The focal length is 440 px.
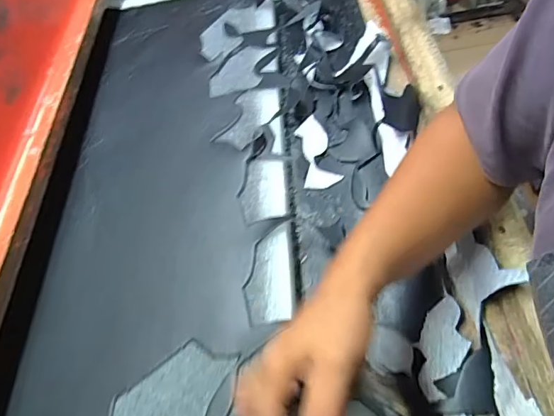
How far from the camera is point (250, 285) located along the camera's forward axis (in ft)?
1.47

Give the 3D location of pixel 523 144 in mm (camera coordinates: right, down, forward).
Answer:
(185, -47, 309)

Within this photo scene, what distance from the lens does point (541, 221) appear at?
0.842ft

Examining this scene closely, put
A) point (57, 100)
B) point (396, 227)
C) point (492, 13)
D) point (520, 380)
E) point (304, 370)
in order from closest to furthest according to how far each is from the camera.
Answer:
point (304, 370) < point (396, 227) < point (520, 380) < point (57, 100) < point (492, 13)

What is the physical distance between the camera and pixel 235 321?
1.416ft

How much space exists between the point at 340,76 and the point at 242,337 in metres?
0.38

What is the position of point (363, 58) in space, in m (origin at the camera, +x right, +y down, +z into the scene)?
(0.121, -0.209, 0.581)

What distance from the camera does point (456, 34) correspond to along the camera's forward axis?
6.569ft

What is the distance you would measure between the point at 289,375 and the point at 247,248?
0.18m

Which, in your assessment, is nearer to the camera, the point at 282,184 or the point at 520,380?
the point at 520,380

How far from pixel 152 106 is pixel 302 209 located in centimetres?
26.9

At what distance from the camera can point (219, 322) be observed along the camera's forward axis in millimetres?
436

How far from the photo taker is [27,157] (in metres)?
0.50

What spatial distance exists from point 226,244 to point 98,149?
241mm

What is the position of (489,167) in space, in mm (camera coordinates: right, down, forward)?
(170, -32, 334)

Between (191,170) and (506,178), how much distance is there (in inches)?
13.88

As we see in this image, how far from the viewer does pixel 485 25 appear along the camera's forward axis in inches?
78.50

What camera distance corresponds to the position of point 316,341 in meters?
0.29

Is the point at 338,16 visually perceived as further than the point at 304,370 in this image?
Yes

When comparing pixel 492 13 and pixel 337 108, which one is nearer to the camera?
pixel 337 108

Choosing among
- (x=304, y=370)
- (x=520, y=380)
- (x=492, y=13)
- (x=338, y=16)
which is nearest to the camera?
(x=304, y=370)

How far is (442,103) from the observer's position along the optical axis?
50.4cm

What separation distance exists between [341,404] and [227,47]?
1.746 feet
